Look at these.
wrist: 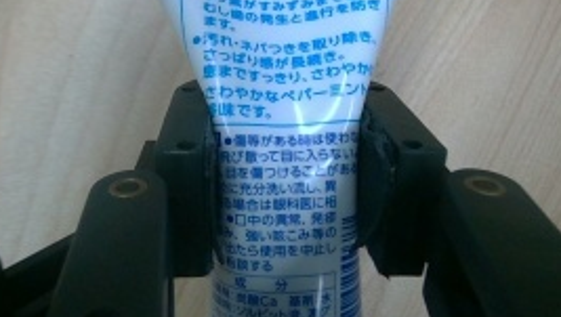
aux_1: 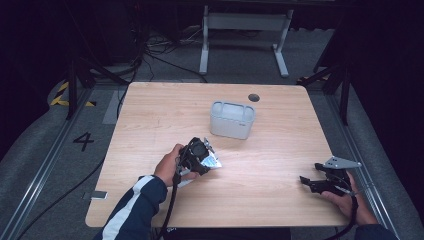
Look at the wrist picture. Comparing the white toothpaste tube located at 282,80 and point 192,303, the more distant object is point 192,303.
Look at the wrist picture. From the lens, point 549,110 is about 143 mm away.
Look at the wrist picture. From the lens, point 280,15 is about 85 mm away.
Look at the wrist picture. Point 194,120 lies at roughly 89 mm from the camera.
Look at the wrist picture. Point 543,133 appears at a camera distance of 142 mm.
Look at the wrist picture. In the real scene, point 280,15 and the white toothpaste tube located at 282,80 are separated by 12 mm, point to point.
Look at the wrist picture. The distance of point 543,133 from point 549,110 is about 7 mm.
